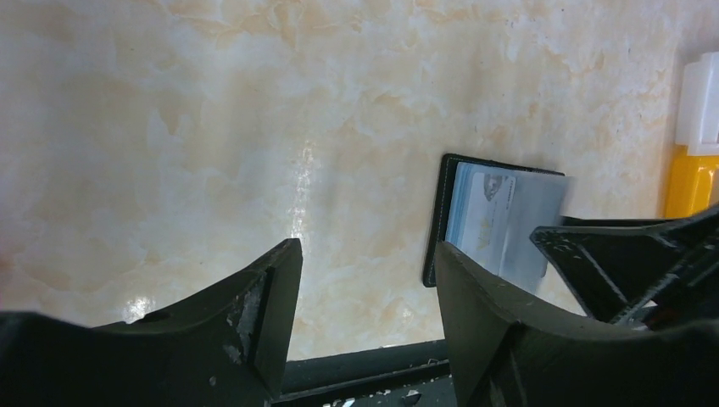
**Question:** Which is closer to where the photo was taken from, the point at [658, 160] or the point at [397, 18]?
**Answer:** The point at [397, 18]

**Question:** Is the point at [292, 109] out past 400mm from the camera?
**Answer:** No

**Question:** the camera and the point at [382, 17] less than 100mm apart?
**Answer:** No

**Question:** Need depth of the point at [594, 128] from the camera. I need it in millimetres.
**Answer:** 378mm

**Question:** In this picture, how far from the camera is the point at [319, 196], in millimetres?
**Answer:** 227mm

